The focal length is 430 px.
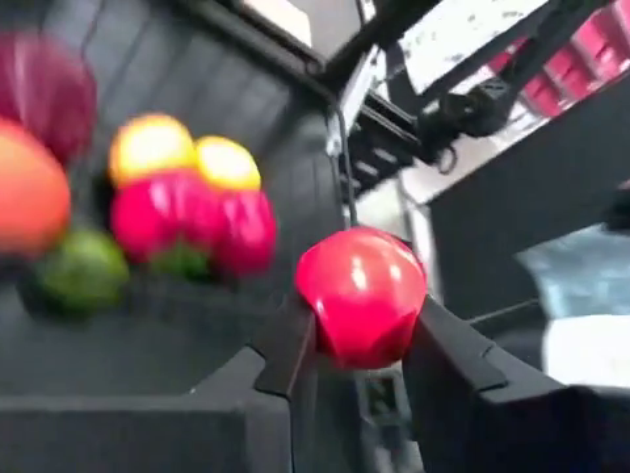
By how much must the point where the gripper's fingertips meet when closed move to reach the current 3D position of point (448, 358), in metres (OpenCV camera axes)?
(0.011, 0.000, -0.039)

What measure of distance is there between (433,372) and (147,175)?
252 mm

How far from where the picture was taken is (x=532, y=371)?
66mm

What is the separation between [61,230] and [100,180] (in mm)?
88

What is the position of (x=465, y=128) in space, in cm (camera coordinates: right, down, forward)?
(26.6, -19.1, 74.8)

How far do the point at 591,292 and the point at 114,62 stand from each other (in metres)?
1.798

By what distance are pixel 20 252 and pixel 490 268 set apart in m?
2.155

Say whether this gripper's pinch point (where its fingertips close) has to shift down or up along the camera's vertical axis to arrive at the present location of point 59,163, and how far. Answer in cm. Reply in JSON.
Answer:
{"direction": "up", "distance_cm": 6.9}

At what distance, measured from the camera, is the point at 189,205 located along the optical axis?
0.272m

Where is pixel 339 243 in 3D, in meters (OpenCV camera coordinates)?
(0.006, 0.002, 0.097)

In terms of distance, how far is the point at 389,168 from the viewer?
2.658 ft

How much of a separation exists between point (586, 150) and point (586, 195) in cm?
25.6

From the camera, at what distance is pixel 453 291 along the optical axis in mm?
2217

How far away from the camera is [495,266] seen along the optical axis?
6.904 feet

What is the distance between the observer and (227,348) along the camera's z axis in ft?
1.129

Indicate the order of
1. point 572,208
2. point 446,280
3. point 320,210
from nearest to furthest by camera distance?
point 320,210 < point 572,208 < point 446,280

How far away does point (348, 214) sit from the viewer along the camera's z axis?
1.791ft

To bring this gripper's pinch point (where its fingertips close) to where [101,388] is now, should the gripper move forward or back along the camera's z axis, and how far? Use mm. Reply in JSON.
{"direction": "forward", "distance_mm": 162}

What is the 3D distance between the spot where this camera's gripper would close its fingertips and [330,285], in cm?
2.3

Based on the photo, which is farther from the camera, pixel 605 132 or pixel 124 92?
pixel 605 132

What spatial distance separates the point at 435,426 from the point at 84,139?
297 mm

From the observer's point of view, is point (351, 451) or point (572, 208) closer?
point (351, 451)

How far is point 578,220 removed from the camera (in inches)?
74.74

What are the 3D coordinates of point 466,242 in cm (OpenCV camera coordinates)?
(82.4, 3.3, 229.9)

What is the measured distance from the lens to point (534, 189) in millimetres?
2131

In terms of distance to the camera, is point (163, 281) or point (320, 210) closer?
point (163, 281)

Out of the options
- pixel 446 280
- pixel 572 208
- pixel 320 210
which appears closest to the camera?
pixel 320 210
